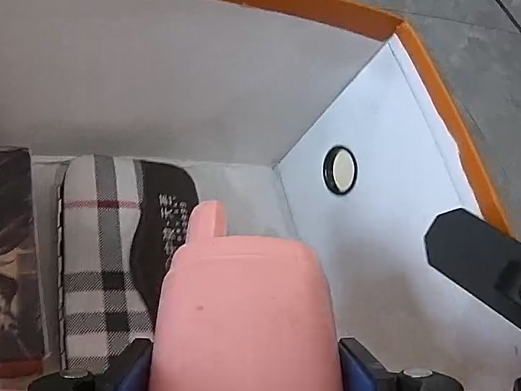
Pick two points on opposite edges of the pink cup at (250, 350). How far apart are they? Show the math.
Physical size ≈ 4.5 cm
Edge pixels: (153, 349), (338, 351)
Apparent size = √((338 - 153)² + (351 - 349)²) = 185 px
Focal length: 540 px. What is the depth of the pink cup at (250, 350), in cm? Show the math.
Depth = focal length · physical size / apparent size = 540 · 4.5 / 185 = 13.1 cm
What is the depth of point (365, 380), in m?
0.115
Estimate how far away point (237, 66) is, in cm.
21.0
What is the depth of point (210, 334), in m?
0.125
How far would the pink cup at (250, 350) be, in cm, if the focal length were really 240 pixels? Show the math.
Depth = focal length · physical size / apparent size = 240 · 4.5 / 185 = 5.8 cm
